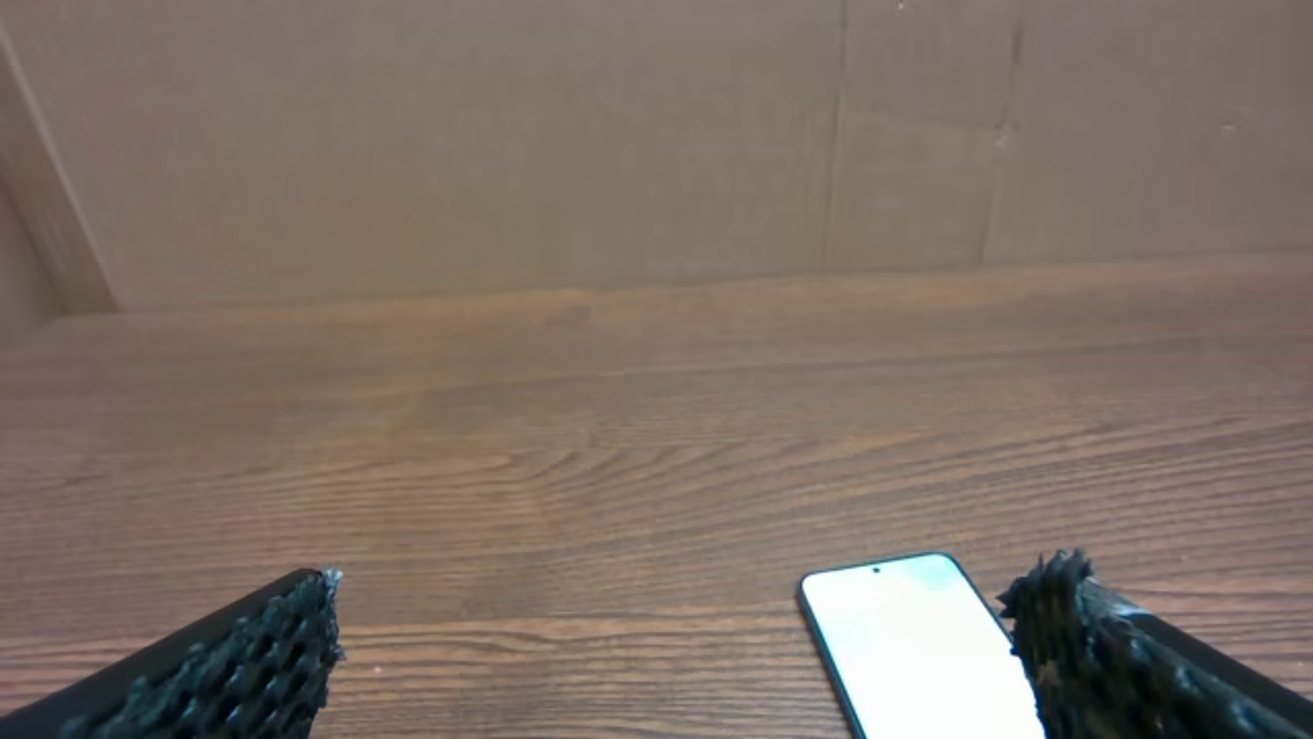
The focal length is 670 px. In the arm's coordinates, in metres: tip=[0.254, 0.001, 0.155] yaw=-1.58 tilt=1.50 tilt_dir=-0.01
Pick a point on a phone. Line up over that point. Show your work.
Phone: at (928, 676)
Spot straight below the gripper: below the image
Gap right in the image ≈ 0.101 m
Gap up in the image ≈ 0.099 m
Image right, in the arm's axes = (cos(yaw), sin(yaw)) = (cos(-1.58), sin(-1.58)) = (-0.009, -1.000)
Image up, in the arm's axes = (-sin(yaw), cos(yaw)) = (1.000, -0.009)
Move = gap right × image right + gap up × image up = 0.101 × (-0.009, -1.000) + 0.099 × (1.000, -0.009) = (0.098, -0.102) m
Target = tip + move = (0.254, 0.001) + (0.098, -0.102) = (0.352, -0.101) m
Distance to move = √(0.098² + (-0.102)²) = 0.141 m
Lined up to begin with (within 0.02 m)? 0.141 ≥ 0.02, so no
